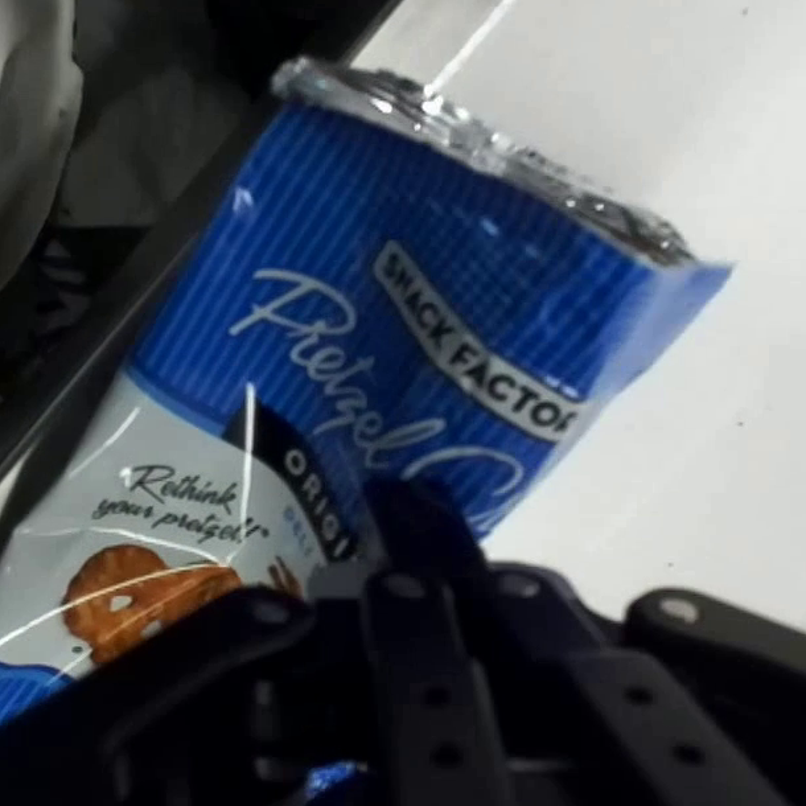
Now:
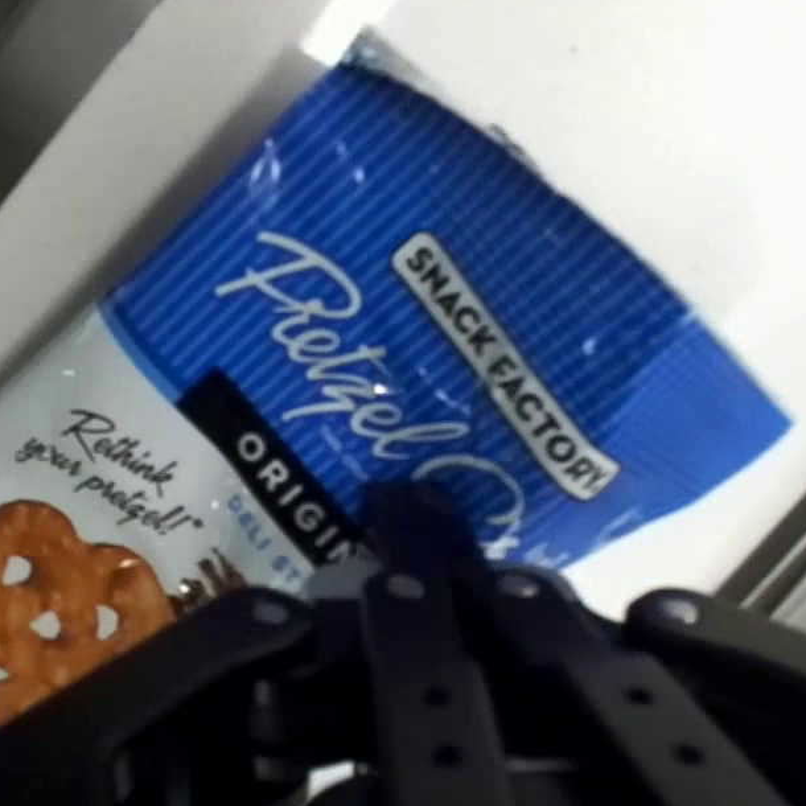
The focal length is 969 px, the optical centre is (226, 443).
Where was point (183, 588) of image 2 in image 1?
hidden
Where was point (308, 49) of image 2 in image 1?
hidden
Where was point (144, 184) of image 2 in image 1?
hidden
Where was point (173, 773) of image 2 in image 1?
on the gripper
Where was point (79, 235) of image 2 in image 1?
hidden
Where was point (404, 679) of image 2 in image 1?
on the gripper
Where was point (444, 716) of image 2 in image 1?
on the gripper
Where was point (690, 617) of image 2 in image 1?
on the gripper
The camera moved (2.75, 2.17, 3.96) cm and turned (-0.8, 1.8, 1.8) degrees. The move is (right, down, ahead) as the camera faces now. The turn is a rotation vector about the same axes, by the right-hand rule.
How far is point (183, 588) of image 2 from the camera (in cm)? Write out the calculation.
Same point in image 1: hidden, so can't triangulate
Estimated depth ~ 18.1 cm
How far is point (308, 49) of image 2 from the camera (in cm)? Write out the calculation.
Same point in image 1: hidden, so can't triangulate
Estimated depth ~ 18.4 cm
